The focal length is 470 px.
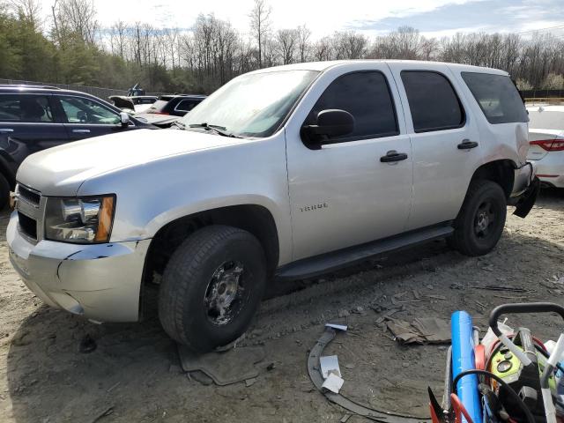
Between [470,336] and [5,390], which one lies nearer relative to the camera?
[470,336]

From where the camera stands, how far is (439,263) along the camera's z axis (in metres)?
5.02

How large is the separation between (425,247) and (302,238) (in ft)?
8.55

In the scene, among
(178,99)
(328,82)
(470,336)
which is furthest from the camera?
(178,99)

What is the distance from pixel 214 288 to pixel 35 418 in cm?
121

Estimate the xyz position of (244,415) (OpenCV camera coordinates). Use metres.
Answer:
(-0.21, 1.14, 2.63)

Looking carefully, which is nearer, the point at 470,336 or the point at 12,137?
the point at 470,336

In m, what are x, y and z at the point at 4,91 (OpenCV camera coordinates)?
(-3.98, -1.73, 6.76)

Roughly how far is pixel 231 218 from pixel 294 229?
1.50 ft

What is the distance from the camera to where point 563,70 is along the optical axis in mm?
77125

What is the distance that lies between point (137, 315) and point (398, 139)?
2477mm

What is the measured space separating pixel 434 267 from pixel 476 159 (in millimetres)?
1170

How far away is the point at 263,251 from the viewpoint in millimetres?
3277

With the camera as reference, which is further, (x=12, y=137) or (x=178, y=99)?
(x=178, y=99)

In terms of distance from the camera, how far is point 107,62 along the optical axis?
61.3 meters

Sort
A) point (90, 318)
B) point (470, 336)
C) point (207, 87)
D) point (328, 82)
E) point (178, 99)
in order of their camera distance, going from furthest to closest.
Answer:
point (207, 87) > point (178, 99) > point (328, 82) > point (90, 318) > point (470, 336)

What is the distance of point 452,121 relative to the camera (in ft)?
14.9

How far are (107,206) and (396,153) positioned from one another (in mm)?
2336

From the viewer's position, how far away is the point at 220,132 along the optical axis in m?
3.50

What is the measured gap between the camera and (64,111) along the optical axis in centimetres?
718

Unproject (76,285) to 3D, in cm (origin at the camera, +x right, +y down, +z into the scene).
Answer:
(-114, 41, 261)

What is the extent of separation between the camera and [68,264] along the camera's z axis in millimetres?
2568

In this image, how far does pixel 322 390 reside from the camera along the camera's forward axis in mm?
2832
